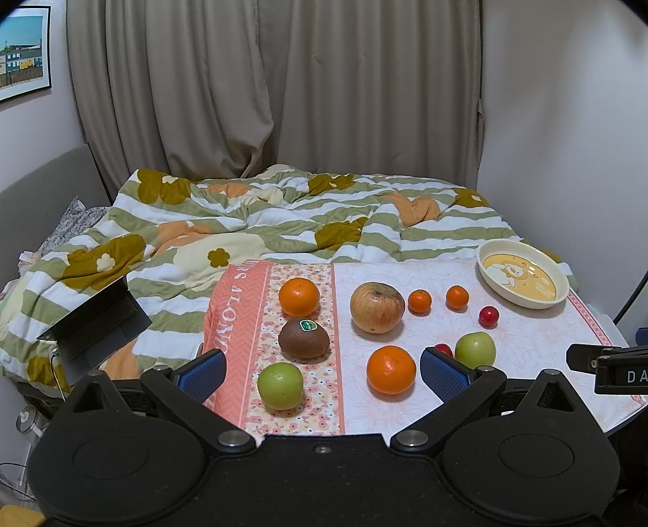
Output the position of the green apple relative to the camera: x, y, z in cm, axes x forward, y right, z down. (29.9, -4.5, 10.6)
